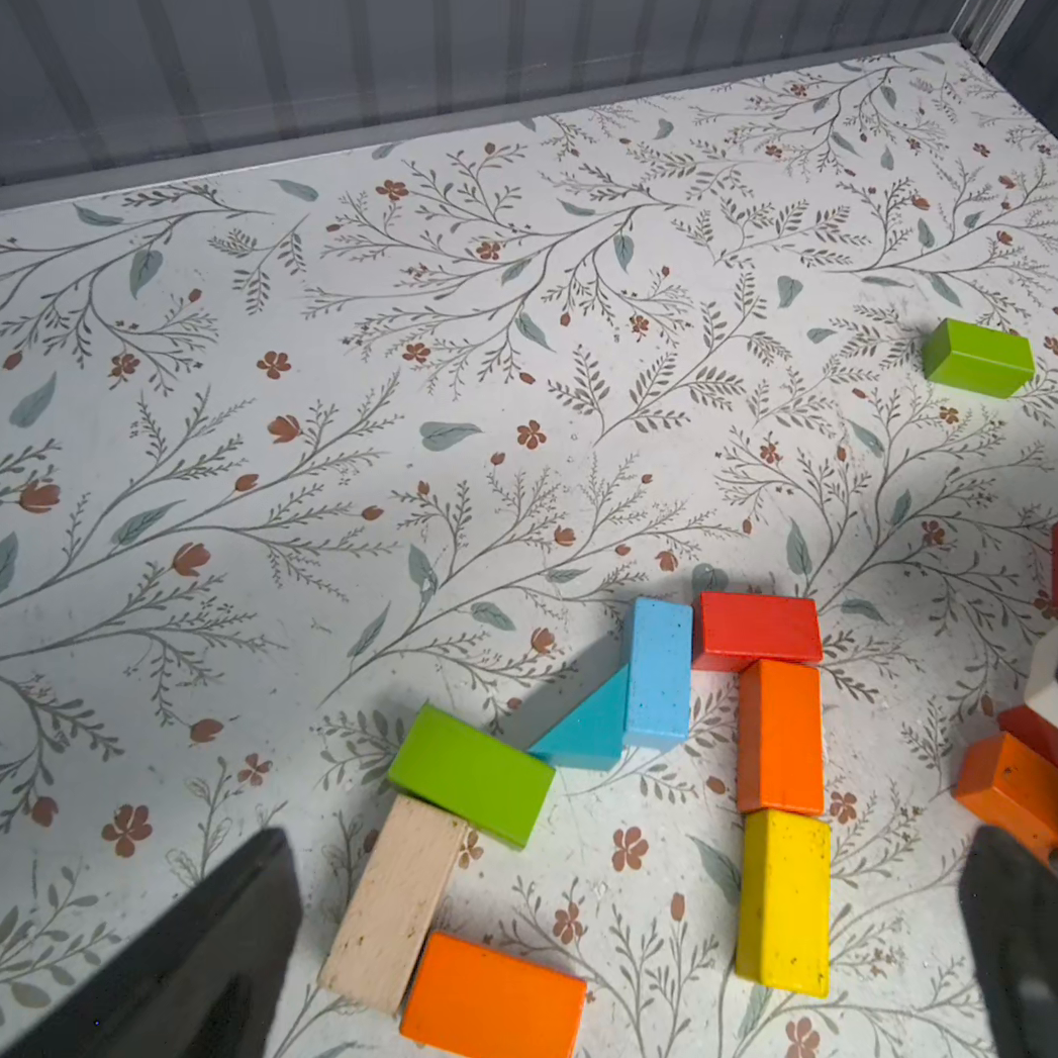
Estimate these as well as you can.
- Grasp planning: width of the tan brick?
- 1.2 inches
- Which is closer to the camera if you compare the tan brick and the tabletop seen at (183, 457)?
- The tan brick
